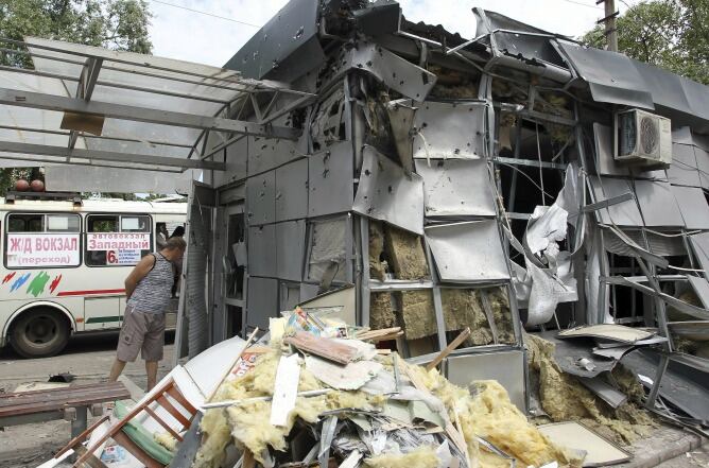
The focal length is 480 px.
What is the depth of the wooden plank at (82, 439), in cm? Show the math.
Edge pixels: (60, 456), (104, 416)
Real span ≈ 39.8 cm
Span in pixels = sqrt((104 - 60)^2 + (456 - 416)^2) = 59 px
Depth = focal length * real span / span in pixels = 480 * 39.8 / 59 = 323.8 cm
